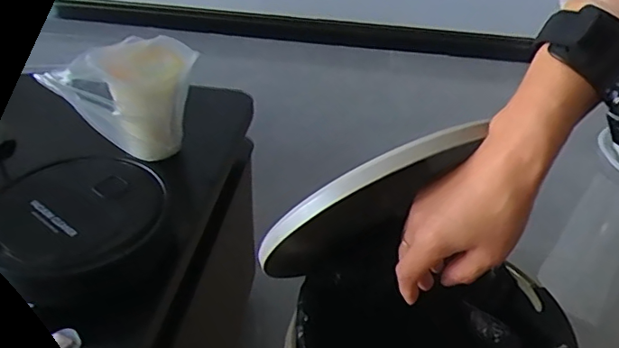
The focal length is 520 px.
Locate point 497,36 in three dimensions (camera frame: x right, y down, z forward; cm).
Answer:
(70.3, -51.4, 195.1)

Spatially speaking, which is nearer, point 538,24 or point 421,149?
point 421,149

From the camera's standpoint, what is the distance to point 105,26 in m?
1.95

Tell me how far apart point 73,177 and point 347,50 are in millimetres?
1616

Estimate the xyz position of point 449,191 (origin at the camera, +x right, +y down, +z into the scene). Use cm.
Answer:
(9.3, 1.2, 34.8)

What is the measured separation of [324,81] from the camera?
168.0cm

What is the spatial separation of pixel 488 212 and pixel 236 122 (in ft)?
1.60

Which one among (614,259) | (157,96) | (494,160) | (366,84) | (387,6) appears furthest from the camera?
(387,6)

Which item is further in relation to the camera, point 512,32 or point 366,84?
point 512,32

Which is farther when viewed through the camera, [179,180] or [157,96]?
[179,180]

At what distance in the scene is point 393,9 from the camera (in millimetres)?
1957

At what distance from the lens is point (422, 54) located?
1940 millimetres

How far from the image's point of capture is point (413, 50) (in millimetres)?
1966

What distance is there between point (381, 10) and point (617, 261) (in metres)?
1.15

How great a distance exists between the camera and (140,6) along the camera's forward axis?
2035 millimetres

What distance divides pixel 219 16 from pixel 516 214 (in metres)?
2.03

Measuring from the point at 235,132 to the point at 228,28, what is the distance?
4.952ft

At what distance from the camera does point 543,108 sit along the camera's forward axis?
31.4 centimetres

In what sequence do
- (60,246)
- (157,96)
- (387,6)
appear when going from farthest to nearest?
(387,6)
(157,96)
(60,246)

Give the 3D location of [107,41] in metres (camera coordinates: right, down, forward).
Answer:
(-0.776, -0.509, 2.008)

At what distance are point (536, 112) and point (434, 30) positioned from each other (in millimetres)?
1811

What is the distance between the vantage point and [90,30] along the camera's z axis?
75.13 inches

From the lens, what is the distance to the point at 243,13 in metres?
2.18
